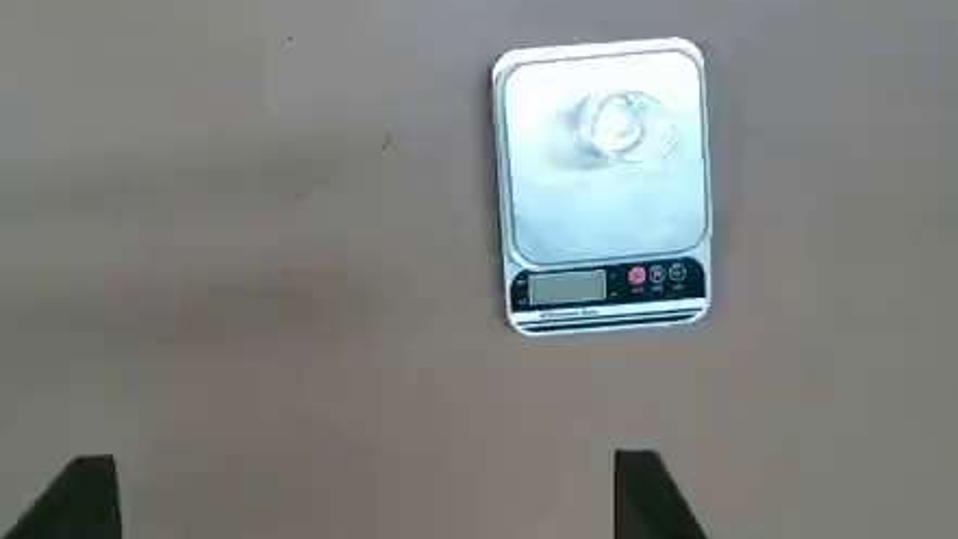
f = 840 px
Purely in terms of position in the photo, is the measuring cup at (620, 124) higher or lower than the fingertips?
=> Higher
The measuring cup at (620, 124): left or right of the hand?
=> Right
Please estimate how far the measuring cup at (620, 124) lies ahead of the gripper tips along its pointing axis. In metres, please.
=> 0.420 m
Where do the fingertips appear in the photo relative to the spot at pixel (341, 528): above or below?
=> Above
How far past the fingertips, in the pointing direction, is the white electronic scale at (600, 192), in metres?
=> 0.424 m
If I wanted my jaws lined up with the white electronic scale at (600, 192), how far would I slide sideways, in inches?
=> Right: 5.2 in
